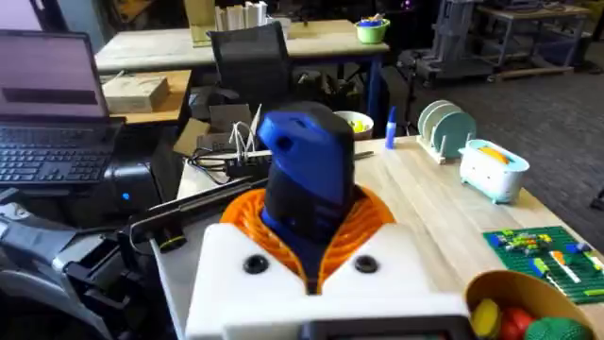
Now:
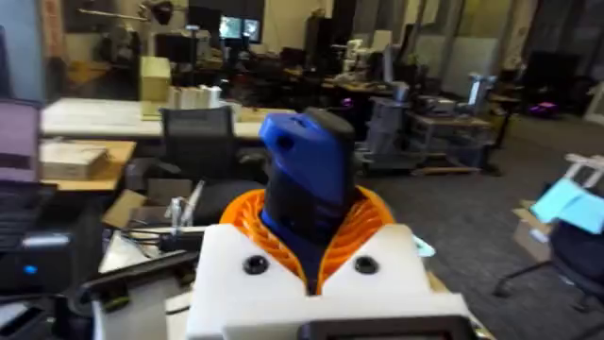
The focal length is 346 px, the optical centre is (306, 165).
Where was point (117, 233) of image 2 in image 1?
[186, 161]
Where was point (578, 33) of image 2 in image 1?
out of view
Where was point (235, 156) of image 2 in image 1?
[291, 77]
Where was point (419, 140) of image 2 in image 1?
[495, 40]
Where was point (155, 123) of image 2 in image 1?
[207, 49]
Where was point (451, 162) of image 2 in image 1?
[536, 63]
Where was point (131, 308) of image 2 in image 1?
[189, 246]
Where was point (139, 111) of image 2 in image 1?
[190, 38]
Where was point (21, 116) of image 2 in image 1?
[75, 51]
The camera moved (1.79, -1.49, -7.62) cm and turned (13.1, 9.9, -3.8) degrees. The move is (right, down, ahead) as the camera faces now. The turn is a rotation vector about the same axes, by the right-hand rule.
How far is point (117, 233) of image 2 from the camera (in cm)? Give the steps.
Same point in image 1: (186, 161)
Lens distortion: small
With the camera's turn undone = (186, 161) rotated by (-13.1, -9.9, 3.8) degrees = (108, 233)
Disparity in x = 108 - 117 = -9 px, too small to triangulate
Estimated depth ≈ 87.1 cm
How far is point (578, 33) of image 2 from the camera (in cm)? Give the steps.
Same point in image 1: out of view, so can't triangulate
Estimated depth ≈ 469.7 cm
